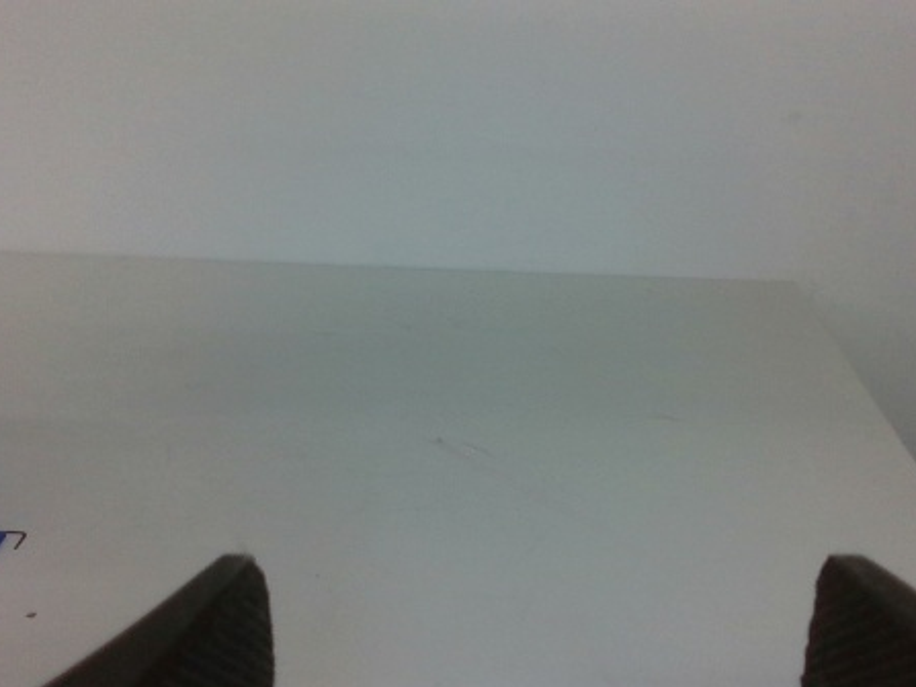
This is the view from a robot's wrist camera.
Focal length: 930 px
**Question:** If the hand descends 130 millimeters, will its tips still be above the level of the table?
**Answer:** yes

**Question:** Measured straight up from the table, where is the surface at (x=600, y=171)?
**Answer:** Its height is 74 millimeters.

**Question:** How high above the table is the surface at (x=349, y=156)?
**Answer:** It's 76 millimeters up.

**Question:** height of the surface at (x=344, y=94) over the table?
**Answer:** Its height is 116 millimeters.

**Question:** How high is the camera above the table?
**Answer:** It's 252 millimeters up.

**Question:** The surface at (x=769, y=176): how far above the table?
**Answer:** It's 76 millimeters up.

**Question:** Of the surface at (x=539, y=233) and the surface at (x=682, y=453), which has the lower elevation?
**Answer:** The surface at (x=682, y=453) is lower.

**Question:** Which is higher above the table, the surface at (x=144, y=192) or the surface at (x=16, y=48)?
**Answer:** The surface at (x=16, y=48) is higher.

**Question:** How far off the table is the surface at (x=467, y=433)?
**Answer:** Its height is 0 millimeters.

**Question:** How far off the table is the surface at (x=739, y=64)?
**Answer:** Its height is 149 millimeters.

